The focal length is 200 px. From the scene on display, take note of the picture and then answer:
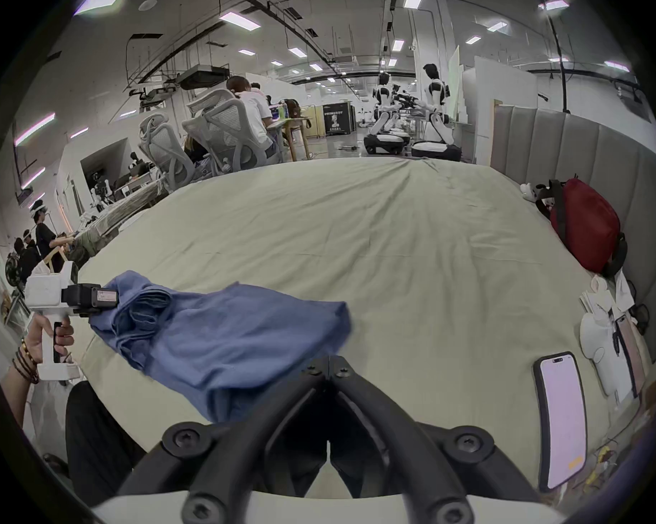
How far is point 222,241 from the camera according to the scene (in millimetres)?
400

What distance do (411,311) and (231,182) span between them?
93.7 centimetres

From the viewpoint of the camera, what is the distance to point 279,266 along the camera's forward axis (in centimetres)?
31.1

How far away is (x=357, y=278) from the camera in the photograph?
0.894 ft

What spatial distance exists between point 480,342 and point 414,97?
9.428 ft

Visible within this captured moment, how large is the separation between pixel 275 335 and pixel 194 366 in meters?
0.093

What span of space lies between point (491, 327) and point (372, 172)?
629mm

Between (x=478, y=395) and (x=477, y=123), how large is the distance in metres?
3.213

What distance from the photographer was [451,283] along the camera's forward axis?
24.2cm

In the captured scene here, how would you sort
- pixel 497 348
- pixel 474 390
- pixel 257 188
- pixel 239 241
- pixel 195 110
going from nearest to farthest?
pixel 474 390
pixel 497 348
pixel 239 241
pixel 257 188
pixel 195 110

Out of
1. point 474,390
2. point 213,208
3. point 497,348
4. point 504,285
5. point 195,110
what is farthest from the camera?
point 195,110

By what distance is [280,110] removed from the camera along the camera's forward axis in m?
1.583

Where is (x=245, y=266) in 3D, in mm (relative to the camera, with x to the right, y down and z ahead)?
(-137, 6, 321)

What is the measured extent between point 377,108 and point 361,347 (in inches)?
155.75

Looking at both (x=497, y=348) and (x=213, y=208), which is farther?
(x=213, y=208)

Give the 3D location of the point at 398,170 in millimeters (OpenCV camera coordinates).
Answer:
(254, -335, 668)

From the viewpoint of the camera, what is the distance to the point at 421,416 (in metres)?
0.131

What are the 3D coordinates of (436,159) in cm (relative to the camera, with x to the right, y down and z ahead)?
(51.8, -49.6, 81.3)

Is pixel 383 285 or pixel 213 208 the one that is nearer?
pixel 383 285

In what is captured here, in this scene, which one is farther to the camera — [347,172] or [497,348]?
[347,172]

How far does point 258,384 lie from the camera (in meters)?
0.146

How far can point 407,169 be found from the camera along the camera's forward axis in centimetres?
67.6

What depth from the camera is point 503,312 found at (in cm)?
19.1
